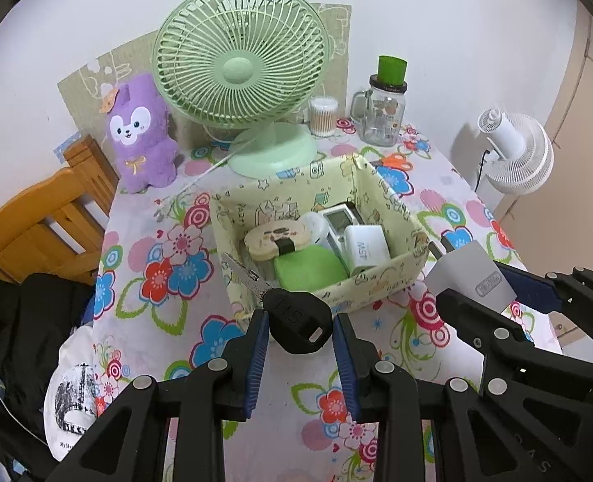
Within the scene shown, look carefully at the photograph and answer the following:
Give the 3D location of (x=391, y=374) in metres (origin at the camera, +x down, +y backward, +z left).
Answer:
(0.044, -0.071, -0.032)

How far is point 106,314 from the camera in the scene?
28.9 centimetres

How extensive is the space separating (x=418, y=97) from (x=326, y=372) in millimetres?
672

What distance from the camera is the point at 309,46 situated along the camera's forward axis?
0.22 meters

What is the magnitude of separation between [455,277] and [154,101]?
1.570 feet

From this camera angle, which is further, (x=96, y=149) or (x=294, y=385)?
(x=96, y=149)

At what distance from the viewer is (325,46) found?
0.23 meters

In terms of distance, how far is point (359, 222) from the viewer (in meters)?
0.34

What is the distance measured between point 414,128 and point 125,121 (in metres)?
0.62

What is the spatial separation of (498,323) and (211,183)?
0.44 m

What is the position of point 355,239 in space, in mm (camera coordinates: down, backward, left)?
(-2, -274, -65)

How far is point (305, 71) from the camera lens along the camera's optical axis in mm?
250

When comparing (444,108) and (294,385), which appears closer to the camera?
(294,385)

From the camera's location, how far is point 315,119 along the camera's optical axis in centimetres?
46.6

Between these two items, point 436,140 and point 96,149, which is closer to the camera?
point 96,149

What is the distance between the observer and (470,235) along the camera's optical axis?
34.0 cm

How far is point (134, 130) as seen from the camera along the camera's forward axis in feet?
1.12

